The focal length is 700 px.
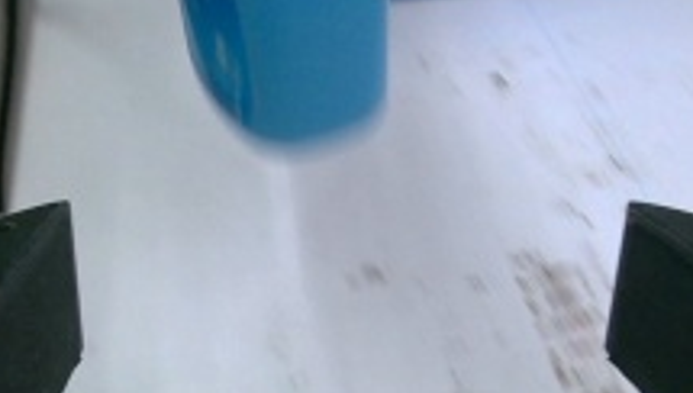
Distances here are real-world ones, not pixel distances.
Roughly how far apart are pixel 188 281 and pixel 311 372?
6.8 centimetres

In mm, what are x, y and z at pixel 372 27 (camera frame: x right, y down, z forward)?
(5, -34, 141)

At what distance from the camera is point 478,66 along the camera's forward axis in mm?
394

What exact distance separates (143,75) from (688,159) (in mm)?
284

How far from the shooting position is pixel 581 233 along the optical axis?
12.84 inches

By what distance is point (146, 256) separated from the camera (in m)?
0.309

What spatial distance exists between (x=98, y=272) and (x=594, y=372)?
21.1 cm

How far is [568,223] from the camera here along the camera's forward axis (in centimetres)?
32.8

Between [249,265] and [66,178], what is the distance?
0.353ft

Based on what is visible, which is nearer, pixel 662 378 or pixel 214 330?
pixel 662 378

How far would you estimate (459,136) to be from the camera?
360 mm

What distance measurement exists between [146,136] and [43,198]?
60 mm

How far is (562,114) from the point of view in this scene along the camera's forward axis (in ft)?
1.222

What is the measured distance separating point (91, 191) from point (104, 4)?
0.494 feet

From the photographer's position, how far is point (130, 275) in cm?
30.2

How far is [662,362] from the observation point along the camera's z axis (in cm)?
9.3

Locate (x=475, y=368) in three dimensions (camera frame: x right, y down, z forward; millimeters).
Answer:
(50, 68, 282)

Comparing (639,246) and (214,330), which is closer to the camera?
(639,246)

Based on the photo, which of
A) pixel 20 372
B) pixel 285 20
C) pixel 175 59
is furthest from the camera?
pixel 175 59

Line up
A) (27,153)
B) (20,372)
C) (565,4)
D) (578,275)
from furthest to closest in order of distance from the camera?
(565,4) > (27,153) > (578,275) > (20,372)

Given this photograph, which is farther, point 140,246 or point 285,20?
point 140,246

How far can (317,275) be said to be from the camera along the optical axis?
0.307 meters

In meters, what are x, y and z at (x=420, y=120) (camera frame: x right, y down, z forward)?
(0.037, -0.039, 0.367)
